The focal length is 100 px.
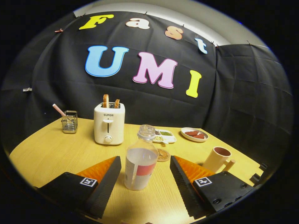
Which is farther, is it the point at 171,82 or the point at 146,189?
the point at 171,82

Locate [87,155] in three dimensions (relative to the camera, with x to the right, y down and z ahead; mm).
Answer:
(-204, 163, 262)

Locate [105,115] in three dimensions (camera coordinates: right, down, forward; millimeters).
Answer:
(-153, 15, 334)

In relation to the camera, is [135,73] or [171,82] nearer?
[135,73]

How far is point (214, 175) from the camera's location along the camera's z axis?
6.2cm

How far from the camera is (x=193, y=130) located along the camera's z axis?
2.239 feet

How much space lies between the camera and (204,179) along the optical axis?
60 millimetres

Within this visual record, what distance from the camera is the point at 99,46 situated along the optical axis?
0.549m

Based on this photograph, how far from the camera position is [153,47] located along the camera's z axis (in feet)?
2.283

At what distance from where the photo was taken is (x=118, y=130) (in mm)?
363

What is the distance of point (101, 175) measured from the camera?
7.9 cm

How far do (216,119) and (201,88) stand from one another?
45.1 cm

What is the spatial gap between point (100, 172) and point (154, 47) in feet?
3.082

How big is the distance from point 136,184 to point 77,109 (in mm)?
694

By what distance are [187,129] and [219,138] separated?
0.633m

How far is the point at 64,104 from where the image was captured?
55.9 centimetres

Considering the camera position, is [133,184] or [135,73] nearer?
[133,184]

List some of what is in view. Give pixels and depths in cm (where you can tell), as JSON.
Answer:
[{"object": "beige cup", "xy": [218, 159], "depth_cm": 23.1}, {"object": "clear plastic bottle", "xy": [141, 160]}, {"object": "metal mesh holder", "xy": [69, 121]}, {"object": "small divided dish", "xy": [164, 135], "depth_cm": 53.1}, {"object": "white toaster", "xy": [109, 123], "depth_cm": 34.2}, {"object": "round cork coaster", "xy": [163, 155], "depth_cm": 34.7}]
